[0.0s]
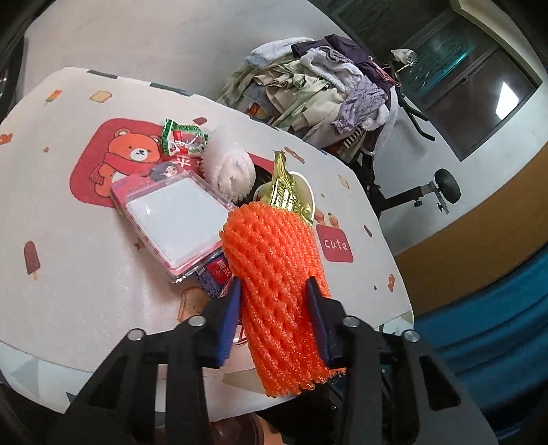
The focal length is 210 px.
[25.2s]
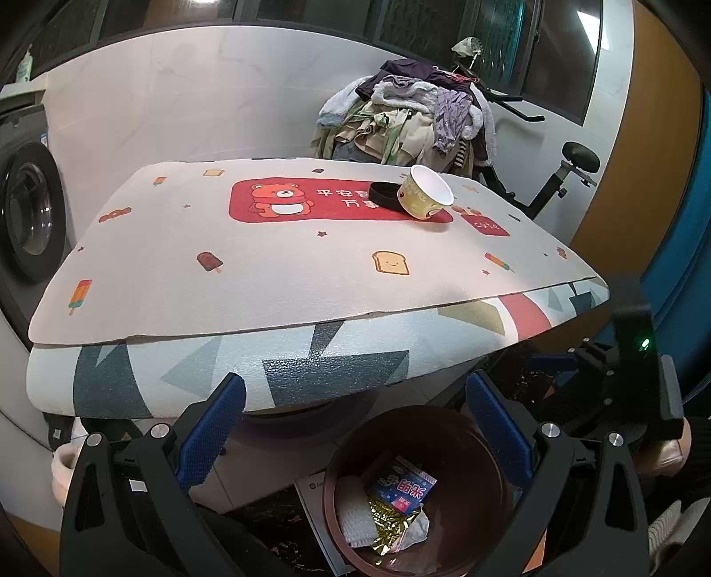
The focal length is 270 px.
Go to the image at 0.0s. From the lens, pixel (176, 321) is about 179 millimetres away.
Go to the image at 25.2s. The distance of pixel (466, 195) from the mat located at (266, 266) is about 553 millimetres.
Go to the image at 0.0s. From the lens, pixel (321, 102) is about 691 millimetres away.
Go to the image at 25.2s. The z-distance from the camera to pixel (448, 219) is 452 millimetres.
